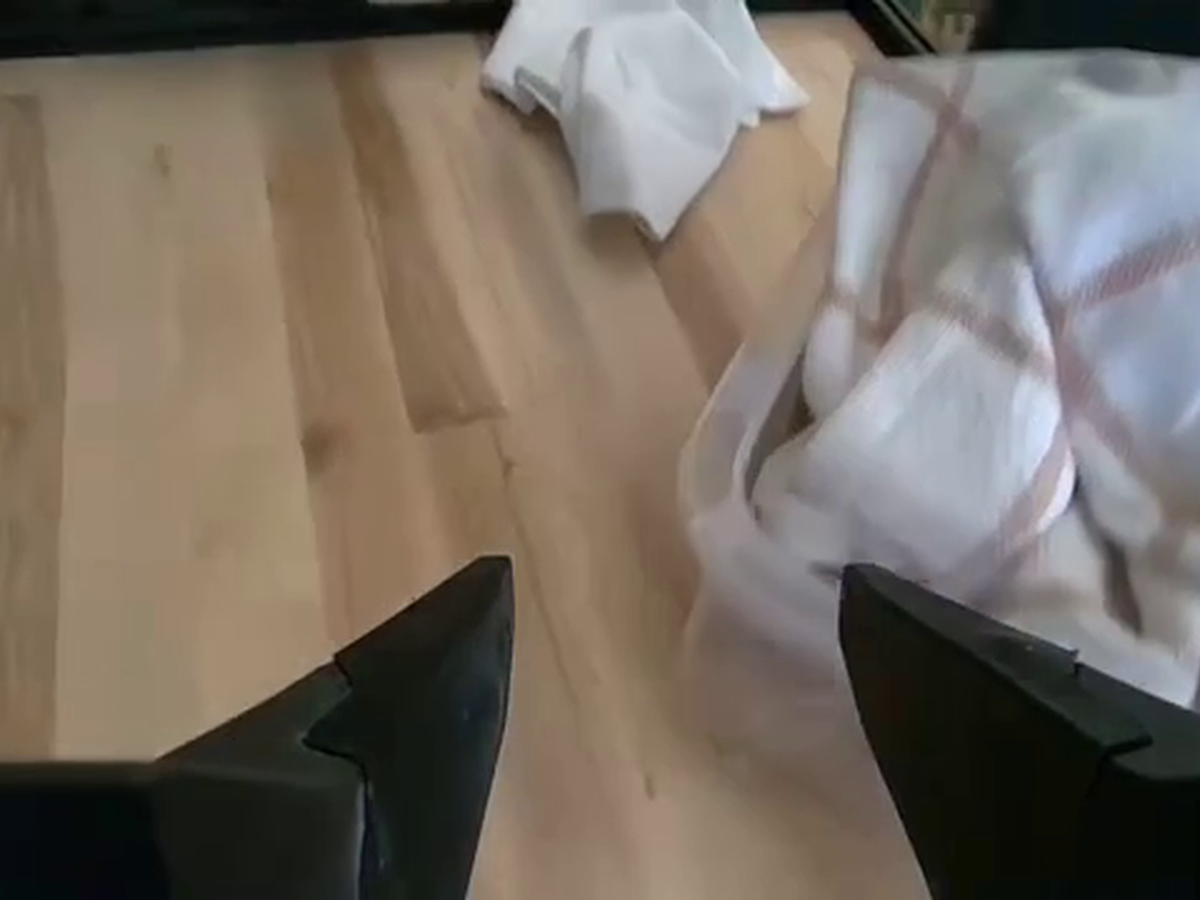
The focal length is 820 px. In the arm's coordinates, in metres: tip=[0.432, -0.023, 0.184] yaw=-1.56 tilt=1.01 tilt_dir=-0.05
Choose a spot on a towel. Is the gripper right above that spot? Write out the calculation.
Towel: pixel (1091, 448)
Going straight down, the gripper lands at: (580, 860)
Error right in the image ~ 0.099 m
Error up in the image ~ 0.055 m
Image right, in the arm's axes = (cos(yaw), sin(yaw)) = (cos(-1.56), sin(-1.56)) = (0.011, -1.000)
Image up, in the arm's axes = (-sin(yaw), cos(yaw)) = (1.000, 0.011)
Move = error right * image right + error up * image up = 0.099 * (0.011, -1.000) + 0.055 * (1.000, 0.011) = (0.056, -0.098) m
New position = tip + move = (0.432, -0.023) + (0.056, -0.098) = (0.488, -0.121) m
Distance to move = sqrt(0.056**2 + (-0.098)**2) = 0.113 m
Lined up (within 0.02 m)? 0.113 >= 0.02, so no
